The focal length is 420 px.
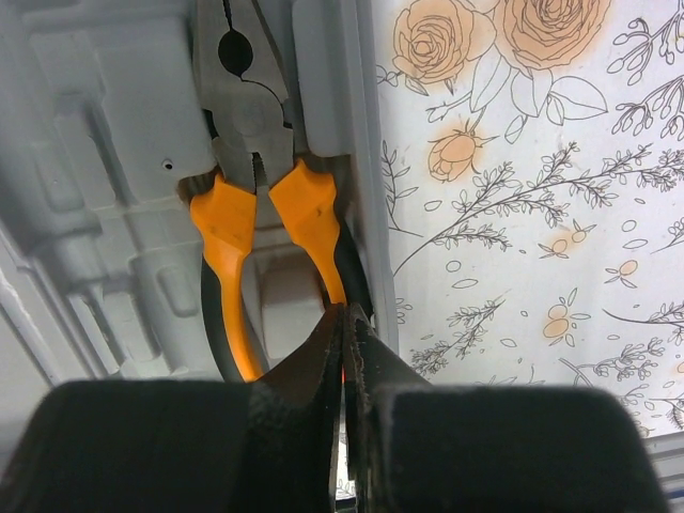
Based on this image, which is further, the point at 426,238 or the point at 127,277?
the point at 426,238

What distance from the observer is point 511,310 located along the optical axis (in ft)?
0.637

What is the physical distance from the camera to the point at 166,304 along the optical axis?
157 millimetres

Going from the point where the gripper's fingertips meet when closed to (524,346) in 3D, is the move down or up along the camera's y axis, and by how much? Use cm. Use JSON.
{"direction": "down", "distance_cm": 2.4}

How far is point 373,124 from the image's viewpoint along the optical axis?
14.3cm

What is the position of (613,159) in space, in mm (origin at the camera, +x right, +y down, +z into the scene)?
(106, -40, 164)

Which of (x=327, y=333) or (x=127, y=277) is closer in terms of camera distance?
(x=327, y=333)

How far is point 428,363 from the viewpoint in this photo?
20.3 centimetres

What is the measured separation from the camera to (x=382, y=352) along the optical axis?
9.8 centimetres

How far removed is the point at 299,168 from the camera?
4.93 inches

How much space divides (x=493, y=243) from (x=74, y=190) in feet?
0.504

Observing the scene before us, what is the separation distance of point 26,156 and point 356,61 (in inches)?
4.01

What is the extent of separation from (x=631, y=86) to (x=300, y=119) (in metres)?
0.122

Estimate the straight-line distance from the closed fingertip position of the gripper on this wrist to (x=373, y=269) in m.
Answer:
0.021

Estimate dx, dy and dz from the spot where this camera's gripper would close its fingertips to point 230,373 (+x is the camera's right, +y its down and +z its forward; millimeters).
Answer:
(-42, 23, 4)

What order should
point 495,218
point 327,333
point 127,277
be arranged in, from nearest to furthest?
point 327,333
point 127,277
point 495,218

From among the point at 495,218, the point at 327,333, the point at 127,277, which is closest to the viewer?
the point at 327,333

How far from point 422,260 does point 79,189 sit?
125mm

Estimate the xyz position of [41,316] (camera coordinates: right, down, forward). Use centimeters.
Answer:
(-10.5, 1.9, 14.2)

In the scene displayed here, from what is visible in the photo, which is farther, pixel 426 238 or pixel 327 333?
pixel 426 238

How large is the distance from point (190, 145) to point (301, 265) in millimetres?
56

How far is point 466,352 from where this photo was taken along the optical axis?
203 mm

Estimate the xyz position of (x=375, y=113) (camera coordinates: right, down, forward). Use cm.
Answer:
(1.0, -5.0, 14.1)

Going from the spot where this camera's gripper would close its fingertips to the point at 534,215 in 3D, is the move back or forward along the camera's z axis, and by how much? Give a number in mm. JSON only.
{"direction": "forward", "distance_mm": 22}

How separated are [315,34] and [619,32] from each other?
0.349 ft

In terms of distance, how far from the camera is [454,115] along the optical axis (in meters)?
0.147

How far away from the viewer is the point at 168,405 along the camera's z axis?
33 millimetres
